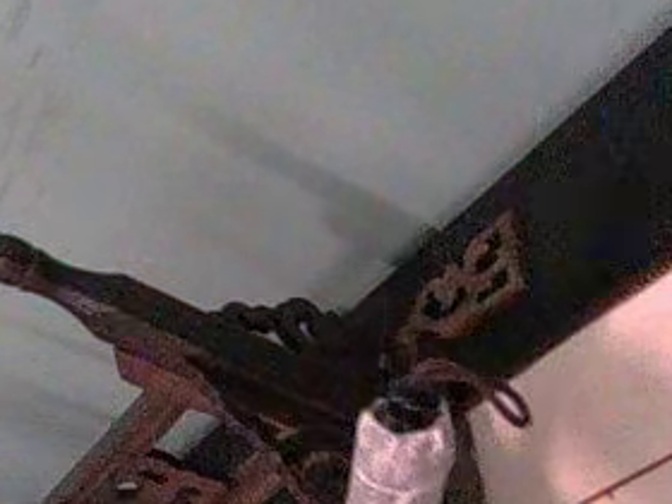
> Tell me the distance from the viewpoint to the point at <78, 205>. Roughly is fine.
Depth: 38 cm.
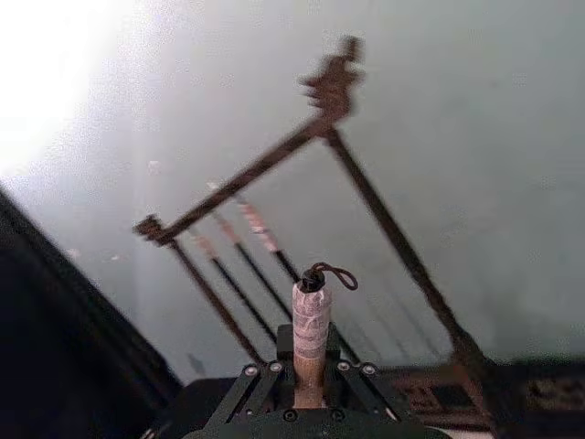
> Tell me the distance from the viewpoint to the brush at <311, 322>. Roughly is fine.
Depth: 12 cm.
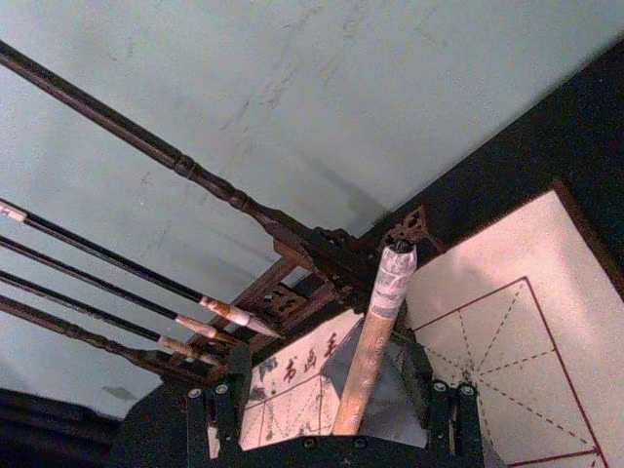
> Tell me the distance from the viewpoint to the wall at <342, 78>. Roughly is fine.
Depth: 31 cm.
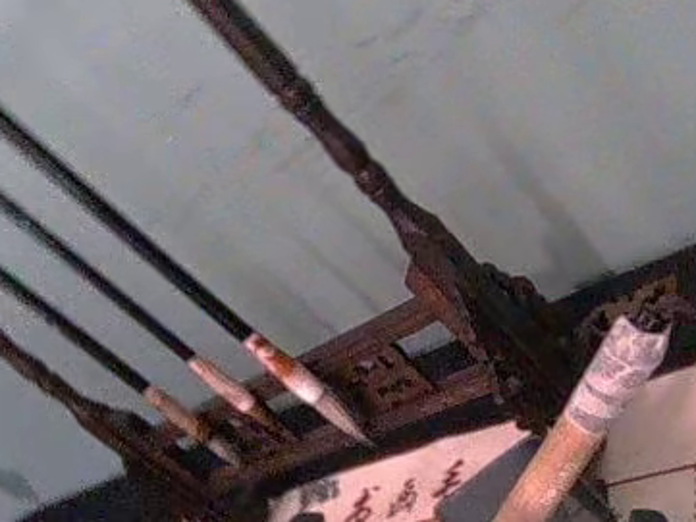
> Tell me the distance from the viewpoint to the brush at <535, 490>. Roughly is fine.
Depth: 20 cm.
